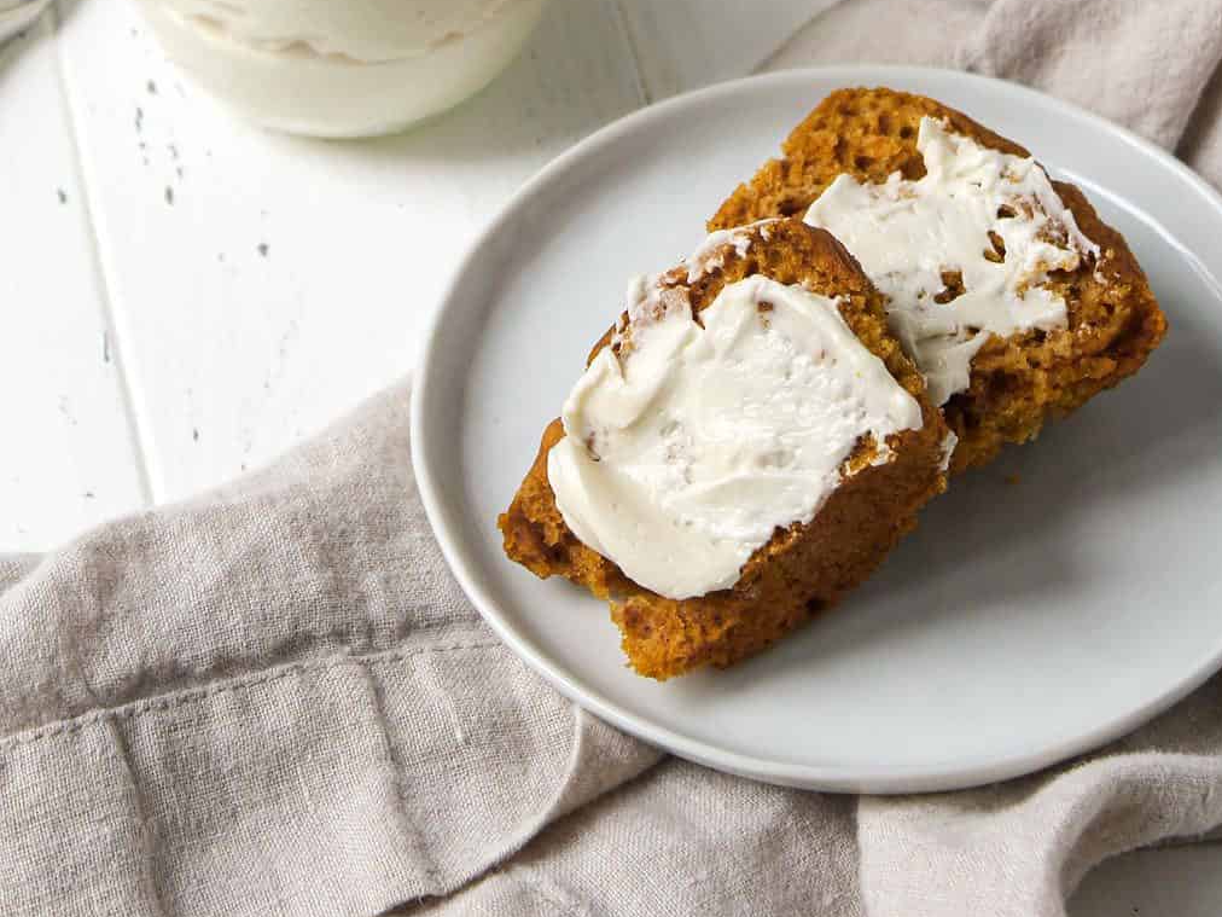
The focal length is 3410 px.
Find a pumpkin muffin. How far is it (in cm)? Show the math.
Pixel: (723, 423)
Endpoints: (623, 644), (862, 272)
Span in pixels = √((862 - 623)² + (644 - 272)²) = 442 px
True span ≈ 6.5 cm
Distance from the camera = focal length · true span / span in pixels = 3410 · 6.5 / 442 = 50.1 cm
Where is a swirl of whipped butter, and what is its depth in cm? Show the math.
Pixel: (715, 429)
Endpoints: (569, 526), (855, 336)
Span in pixels = √((855 - 569)² + (526 - 336)²) = 343 px
True span ≈ 5.0 cm
Distance from the camera = focal length · true span / span in pixels = 3410 · 5.0 / 343 = 49.7 cm
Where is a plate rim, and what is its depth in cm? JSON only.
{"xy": [826, 773], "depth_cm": 50.1}
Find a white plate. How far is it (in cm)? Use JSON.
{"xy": [994, 555], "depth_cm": 53.0}
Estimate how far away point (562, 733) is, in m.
0.52
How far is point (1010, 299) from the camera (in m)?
0.52
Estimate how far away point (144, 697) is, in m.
0.51
